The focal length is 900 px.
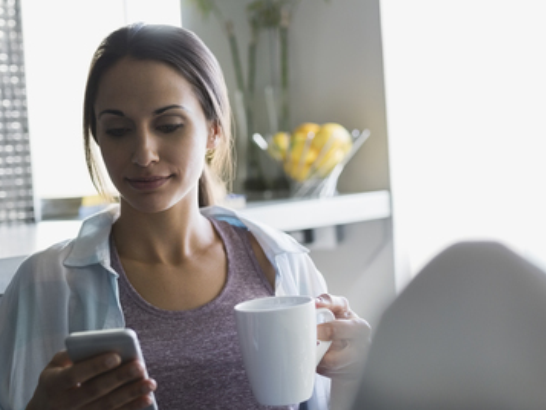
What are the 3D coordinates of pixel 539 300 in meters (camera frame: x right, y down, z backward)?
(0.14, 0.05, -0.47)

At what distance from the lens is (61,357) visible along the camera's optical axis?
2.63 ft

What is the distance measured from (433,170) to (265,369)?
4.71ft

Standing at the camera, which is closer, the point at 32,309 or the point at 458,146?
the point at 32,309

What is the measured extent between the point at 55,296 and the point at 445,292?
0.61 meters

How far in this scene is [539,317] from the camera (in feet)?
1.53

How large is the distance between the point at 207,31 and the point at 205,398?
1.61 metres

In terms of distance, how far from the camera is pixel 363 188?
217 centimetres

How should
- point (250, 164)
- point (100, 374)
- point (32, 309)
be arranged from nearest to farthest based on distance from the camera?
1. point (100, 374)
2. point (32, 309)
3. point (250, 164)

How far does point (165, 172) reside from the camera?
103cm

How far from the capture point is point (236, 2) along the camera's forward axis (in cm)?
241

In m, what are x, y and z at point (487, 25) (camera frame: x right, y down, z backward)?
(0.51, -0.42, -2.14)

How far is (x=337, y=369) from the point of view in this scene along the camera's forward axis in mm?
991

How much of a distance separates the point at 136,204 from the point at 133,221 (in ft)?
0.22

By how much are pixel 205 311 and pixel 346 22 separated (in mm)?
1303

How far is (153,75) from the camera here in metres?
1.03

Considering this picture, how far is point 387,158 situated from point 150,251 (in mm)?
1109

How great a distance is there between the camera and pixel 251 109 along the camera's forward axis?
2414mm

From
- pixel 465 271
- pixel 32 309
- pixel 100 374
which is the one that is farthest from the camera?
pixel 32 309

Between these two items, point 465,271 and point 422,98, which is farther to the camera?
point 422,98

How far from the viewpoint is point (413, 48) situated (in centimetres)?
218

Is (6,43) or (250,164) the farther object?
(250,164)

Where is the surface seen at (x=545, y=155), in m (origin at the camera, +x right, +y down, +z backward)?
(0.63, -0.11, -2.08)
